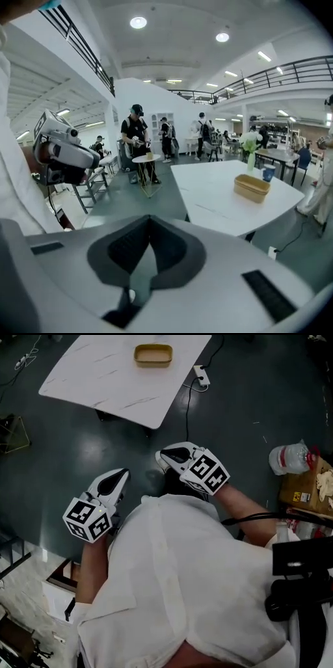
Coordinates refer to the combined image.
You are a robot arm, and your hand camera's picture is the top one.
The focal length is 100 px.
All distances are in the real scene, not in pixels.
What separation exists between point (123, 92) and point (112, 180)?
362.2 centimetres

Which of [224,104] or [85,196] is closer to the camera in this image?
[85,196]

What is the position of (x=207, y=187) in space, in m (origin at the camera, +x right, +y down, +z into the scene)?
(0.220, 0.110, 0.505)

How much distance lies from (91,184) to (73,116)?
366.1cm

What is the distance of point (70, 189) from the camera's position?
211.0 cm

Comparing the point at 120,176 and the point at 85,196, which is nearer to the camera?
the point at 85,196

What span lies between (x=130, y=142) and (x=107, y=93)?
2.39m

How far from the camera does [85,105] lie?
2608mm

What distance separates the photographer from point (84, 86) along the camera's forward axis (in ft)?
4.37

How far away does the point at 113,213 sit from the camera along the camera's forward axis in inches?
50.85

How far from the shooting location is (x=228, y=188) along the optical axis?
0.47m

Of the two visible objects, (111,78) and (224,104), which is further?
(224,104)

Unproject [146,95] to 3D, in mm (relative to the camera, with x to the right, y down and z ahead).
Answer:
(-735, -2958, 3477)

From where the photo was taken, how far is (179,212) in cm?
133.6

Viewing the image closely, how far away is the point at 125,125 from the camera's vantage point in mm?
1490

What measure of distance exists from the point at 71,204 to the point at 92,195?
0.97m

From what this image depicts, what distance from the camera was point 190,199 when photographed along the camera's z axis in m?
0.42
